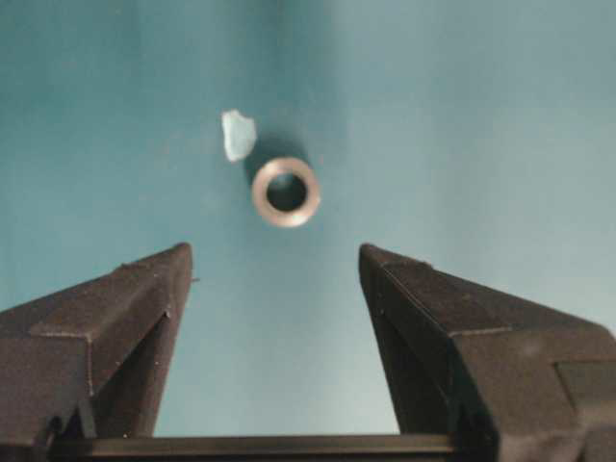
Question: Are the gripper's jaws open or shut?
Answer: The gripper's jaws are open.

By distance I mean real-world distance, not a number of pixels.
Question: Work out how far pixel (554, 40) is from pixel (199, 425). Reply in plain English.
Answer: That's roughly 0.212 m.

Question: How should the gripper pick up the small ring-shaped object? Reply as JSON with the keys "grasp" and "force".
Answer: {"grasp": "close the jaws on opposite sides of its outer edge", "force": "gentle"}

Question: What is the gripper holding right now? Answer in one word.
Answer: Nothing

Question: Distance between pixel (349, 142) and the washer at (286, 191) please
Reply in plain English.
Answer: approx 0.031 m

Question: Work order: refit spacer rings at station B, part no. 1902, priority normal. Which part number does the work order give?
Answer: Part no. 1902

